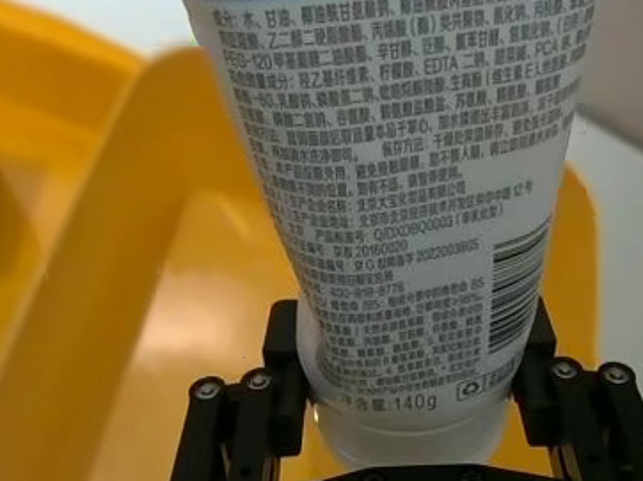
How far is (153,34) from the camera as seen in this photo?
410 mm

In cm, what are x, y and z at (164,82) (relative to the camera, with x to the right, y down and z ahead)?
(-6.0, -6.1, 27.6)

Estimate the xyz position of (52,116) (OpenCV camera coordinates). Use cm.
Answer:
(-13.4, -6.3, 36.4)

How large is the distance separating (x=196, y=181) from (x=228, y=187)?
1.6 cm

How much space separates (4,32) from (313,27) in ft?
0.894

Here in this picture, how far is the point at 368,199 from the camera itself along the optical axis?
108 millimetres

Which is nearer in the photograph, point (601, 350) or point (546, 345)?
point (546, 345)

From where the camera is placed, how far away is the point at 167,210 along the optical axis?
1.133ft

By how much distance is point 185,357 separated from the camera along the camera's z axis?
0.331 m

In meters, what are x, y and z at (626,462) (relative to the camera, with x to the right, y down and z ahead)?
(0.061, 0.045, 0.134)

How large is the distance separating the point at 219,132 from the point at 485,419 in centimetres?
20.8

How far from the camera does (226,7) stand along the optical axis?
0.285 feet

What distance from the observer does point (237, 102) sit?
0.100 m

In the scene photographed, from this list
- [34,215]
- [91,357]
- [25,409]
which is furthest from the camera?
[34,215]

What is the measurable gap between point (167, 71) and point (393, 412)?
177mm

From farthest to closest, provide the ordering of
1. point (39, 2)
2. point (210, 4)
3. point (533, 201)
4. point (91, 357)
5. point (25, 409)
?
point (39, 2) → point (91, 357) → point (25, 409) → point (533, 201) → point (210, 4)

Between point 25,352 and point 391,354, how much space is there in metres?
0.139

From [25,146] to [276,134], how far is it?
0.297 m

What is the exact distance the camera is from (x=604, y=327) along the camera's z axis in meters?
0.389

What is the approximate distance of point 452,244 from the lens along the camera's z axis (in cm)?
11.7

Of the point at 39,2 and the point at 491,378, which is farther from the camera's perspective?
the point at 39,2

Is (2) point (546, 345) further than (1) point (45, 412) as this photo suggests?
No

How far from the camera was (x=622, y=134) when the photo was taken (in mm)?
464
